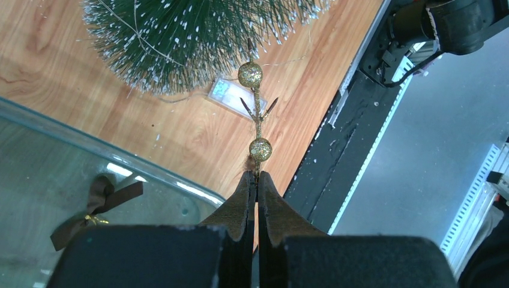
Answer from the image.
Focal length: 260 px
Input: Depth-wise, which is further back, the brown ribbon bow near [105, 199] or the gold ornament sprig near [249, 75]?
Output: brown ribbon bow
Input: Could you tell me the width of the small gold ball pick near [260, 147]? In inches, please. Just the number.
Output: 0.4
